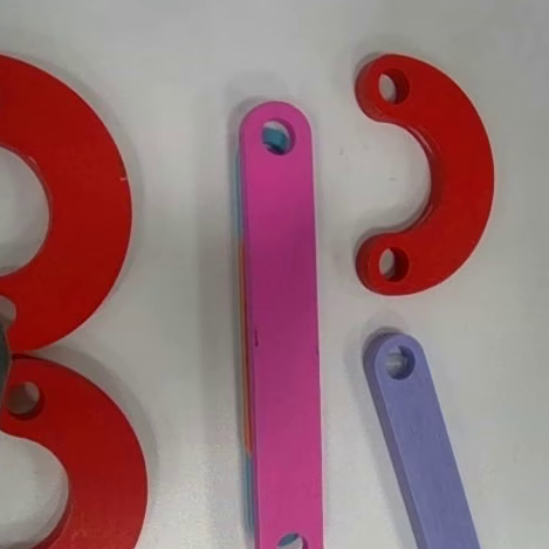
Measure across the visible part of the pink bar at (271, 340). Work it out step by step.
Real size ≈ 2.1 cm
Edge pixels: (244, 341), (317, 339)
Apparent size = √((317 - 244)² + (341 - 339)²) = 73 px
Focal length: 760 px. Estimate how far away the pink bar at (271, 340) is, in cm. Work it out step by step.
Distance = focal length × real size / apparent size = 760 × 2.1 / 73 = 21.9 cm
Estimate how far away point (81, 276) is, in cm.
18.9
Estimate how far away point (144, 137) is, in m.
0.198
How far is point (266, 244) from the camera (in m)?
0.205
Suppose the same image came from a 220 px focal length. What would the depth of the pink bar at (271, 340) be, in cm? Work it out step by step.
Distance = focal length × real size / apparent size = 220 × 2.1 / 73 = 6.3 cm
